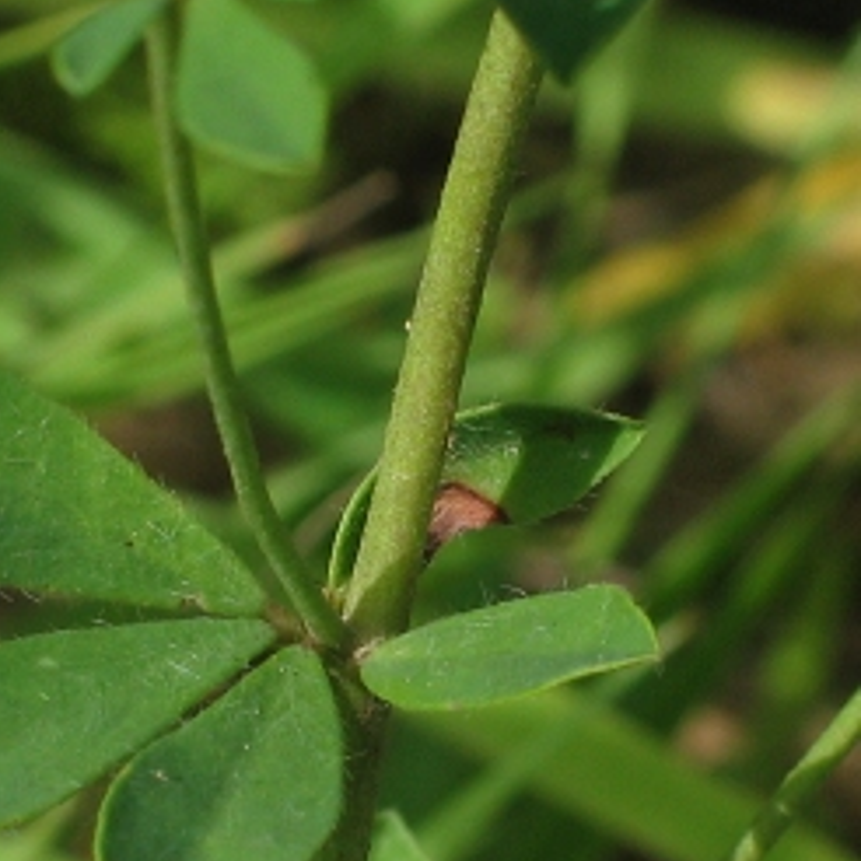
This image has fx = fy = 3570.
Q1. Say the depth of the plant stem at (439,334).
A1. 112 mm

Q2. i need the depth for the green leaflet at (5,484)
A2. 117 mm

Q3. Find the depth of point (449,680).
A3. 112 mm

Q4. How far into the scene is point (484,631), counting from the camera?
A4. 114 mm

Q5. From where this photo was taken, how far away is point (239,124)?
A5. 112 mm

